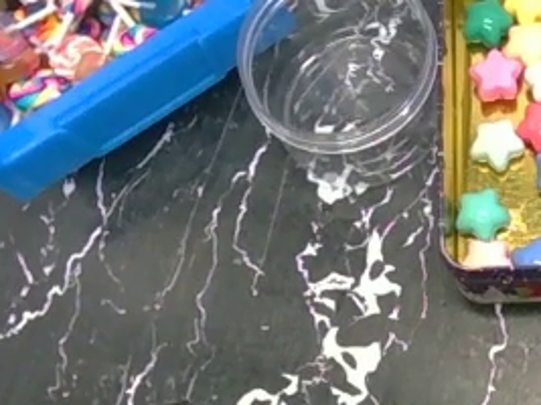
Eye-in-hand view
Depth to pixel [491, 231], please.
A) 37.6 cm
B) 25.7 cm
A) 37.6 cm

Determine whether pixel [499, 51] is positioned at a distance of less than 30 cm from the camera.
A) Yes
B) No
B) No

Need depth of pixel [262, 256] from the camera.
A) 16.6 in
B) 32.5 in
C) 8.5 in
A) 16.6 in

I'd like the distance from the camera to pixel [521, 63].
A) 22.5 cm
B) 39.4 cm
B) 39.4 cm

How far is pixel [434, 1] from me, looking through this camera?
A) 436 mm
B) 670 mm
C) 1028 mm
A) 436 mm

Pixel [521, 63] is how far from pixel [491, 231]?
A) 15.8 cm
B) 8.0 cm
B) 8.0 cm

